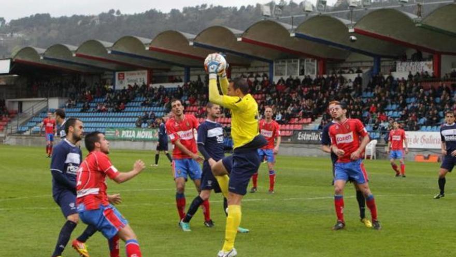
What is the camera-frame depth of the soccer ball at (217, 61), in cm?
1047.7
